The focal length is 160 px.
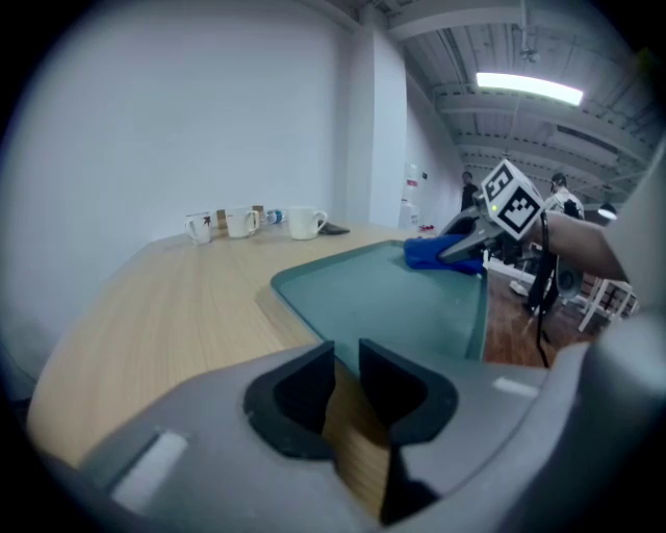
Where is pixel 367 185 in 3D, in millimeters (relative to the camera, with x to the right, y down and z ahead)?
(218, -564, 1046)

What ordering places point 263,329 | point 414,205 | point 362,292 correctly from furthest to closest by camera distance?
point 414,205 → point 362,292 → point 263,329

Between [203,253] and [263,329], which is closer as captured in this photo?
[263,329]

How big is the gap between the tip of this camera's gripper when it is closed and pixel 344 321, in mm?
45

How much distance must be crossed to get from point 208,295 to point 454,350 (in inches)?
11.91

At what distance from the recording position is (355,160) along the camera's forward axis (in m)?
1.045

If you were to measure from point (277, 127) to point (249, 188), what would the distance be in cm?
40.2

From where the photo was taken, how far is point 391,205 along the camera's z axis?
1262 millimetres

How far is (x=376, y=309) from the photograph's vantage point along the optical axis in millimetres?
167

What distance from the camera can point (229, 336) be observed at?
124 millimetres

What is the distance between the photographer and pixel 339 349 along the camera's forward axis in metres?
0.129

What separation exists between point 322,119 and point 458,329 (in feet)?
4.235

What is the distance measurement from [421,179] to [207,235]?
271.4cm

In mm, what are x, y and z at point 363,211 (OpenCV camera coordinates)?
(196, -391, 1126)

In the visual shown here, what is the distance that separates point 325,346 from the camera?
0.095 meters

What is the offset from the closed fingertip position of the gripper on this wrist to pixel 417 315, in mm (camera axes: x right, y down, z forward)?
(80, 4, 46)

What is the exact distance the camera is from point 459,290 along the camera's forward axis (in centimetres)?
19.6

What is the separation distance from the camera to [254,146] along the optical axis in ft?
2.185

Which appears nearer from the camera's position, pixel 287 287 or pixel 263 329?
pixel 263 329

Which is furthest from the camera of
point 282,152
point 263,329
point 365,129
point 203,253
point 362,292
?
point 365,129

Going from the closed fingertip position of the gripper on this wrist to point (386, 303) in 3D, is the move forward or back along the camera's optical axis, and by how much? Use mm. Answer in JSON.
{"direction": "forward", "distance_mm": 67}

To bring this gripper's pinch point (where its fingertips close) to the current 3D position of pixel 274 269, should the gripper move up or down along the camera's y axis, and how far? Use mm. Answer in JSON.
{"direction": "up", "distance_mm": 44}

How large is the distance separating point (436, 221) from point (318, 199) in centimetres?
315.0

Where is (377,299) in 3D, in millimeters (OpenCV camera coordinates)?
(49, 43, 185)

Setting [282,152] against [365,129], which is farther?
[365,129]

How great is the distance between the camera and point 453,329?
0.455 feet

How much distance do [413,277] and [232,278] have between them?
0.297 meters
